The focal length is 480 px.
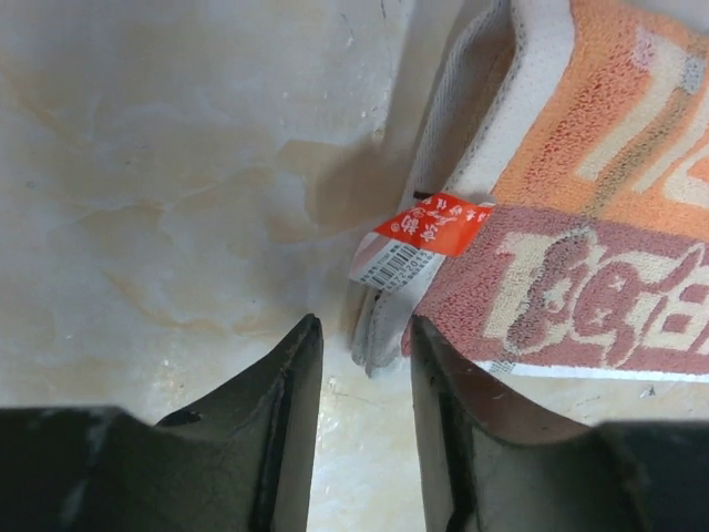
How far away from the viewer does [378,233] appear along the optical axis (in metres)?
0.127

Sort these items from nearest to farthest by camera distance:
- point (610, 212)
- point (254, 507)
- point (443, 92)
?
1. point (254, 507)
2. point (443, 92)
3. point (610, 212)

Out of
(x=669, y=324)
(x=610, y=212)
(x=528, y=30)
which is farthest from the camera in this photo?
(x=669, y=324)

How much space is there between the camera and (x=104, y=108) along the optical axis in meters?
0.110

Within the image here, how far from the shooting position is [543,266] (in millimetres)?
161

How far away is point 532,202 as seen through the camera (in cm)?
14.4

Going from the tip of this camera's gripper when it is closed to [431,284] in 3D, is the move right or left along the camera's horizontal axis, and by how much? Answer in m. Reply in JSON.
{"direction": "right", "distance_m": 0.020}

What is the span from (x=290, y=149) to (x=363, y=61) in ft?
0.095

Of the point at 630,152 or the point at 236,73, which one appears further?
the point at 630,152

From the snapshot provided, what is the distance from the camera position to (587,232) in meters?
0.159

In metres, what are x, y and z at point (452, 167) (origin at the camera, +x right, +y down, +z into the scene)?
(0.027, -0.027, 0.131)

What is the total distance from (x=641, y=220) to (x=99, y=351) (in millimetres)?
180

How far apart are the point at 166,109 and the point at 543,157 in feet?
0.328

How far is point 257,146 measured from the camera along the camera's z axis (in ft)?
0.407

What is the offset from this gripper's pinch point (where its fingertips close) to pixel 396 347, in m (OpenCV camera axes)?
(0.010, 0.007, 0.008)

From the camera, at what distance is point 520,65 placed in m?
0.104

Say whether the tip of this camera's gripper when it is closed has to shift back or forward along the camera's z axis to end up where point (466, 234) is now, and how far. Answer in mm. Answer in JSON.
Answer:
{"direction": "back", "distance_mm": 22}

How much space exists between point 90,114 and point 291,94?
0.047 meters

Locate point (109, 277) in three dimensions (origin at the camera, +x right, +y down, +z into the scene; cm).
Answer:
(-6.6, 0.3, 12.9)

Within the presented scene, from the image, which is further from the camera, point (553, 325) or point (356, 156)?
point (553, 325)

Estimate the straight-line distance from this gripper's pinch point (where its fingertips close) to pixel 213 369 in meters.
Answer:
0.051

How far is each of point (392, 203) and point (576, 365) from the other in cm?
11.1

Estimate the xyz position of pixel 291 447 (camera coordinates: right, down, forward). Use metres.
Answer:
(-0.013, 0.037, 0.097)

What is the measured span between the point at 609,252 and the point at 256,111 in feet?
0.422

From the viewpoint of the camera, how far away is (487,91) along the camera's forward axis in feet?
0.387

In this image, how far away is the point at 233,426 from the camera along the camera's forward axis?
0.224ft

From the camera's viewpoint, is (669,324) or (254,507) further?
(669,324)
